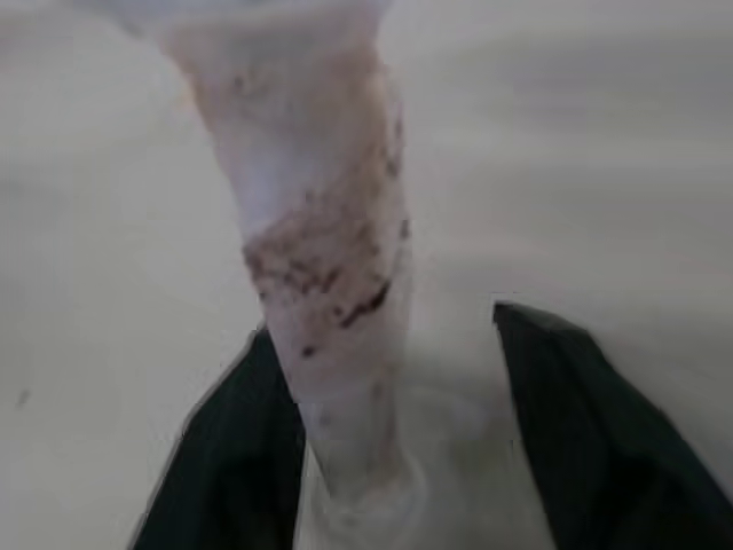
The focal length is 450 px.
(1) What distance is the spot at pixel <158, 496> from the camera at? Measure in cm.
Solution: About 6.1 centimeters.
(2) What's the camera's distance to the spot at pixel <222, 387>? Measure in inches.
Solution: About 2.8 inches.
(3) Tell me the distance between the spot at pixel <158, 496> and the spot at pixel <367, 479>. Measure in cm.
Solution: About 3.6 centimeters.
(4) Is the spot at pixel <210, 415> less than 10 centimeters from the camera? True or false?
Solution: True.
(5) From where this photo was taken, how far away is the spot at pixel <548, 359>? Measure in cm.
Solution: About 7.6 centimeters.
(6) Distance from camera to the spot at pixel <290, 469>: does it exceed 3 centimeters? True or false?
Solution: True.
